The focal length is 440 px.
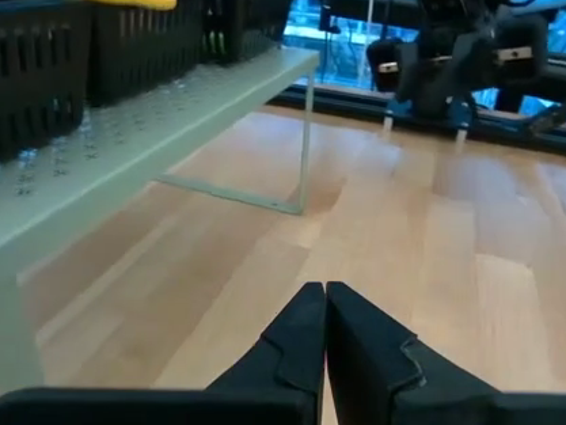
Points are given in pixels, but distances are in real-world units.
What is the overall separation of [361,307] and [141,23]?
191mm

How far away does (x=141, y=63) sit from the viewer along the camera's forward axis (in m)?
0.228

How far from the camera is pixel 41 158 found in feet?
0.548

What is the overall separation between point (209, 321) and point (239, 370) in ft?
0.830

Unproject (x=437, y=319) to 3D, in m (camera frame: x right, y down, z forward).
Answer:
(0.115, 0.080, 0.323)

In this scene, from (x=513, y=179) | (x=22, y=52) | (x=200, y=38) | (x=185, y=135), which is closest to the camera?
(x=22, y=52)

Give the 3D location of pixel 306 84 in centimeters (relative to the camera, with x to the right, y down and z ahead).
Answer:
(3.9, -21.7, 75.4)

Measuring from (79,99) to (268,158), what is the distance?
376mm

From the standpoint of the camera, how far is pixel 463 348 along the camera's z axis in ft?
0.981

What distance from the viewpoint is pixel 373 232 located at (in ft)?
1.376

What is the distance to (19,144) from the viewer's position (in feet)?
0.549

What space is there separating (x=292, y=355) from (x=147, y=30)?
0.204 meters

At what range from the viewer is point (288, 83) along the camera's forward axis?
0.308 metres

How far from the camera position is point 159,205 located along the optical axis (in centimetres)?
43.6

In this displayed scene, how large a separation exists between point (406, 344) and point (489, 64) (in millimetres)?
448

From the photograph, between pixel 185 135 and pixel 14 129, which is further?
pixel 185 135

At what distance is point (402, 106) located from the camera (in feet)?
2.262

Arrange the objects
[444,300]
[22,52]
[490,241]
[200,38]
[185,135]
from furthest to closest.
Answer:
1. [490,241]
2. [444,300]
3. [200,38]
4. [185,135]
5. [22,52]

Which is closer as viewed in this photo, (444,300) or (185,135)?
(185,135)

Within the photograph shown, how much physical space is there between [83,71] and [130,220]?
0.248m

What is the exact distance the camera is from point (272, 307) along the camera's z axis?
32.3cm

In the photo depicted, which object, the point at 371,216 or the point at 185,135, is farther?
the point at 371,216

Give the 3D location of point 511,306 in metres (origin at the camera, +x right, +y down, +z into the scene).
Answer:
(0.178, 0.073, 0.340)
